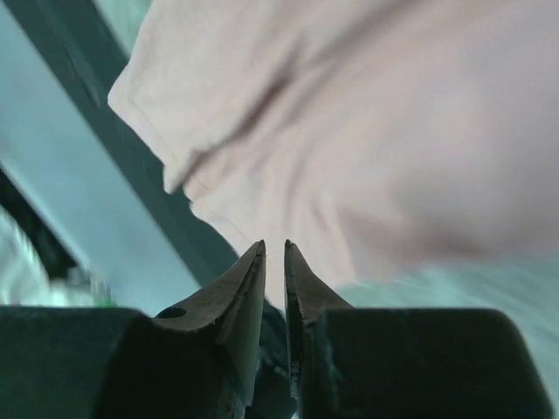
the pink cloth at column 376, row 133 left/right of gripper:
right
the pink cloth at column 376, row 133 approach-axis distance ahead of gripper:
6.7 centimeters
